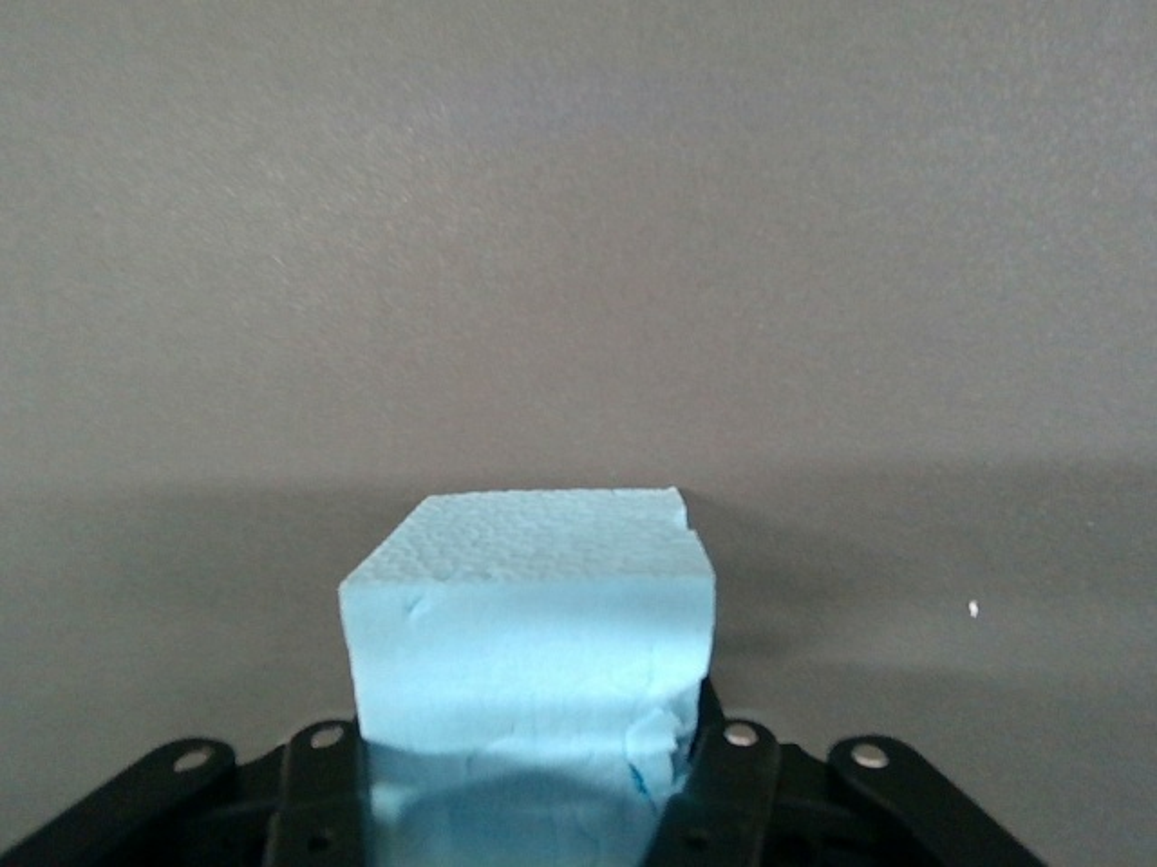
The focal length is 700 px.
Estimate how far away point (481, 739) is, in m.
0.114
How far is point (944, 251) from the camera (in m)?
0.155
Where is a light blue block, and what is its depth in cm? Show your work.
Position in the image: (528, 627)
Edge pixels: (353, 678), (702, 678)
Span in pixels = 702 - 353 = 349 px
True span ≈ 5.7 cm
Depth = focal length × true span / span in pixels = 700 × 5.7 / 349 = 11.4 cm
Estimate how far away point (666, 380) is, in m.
0.165
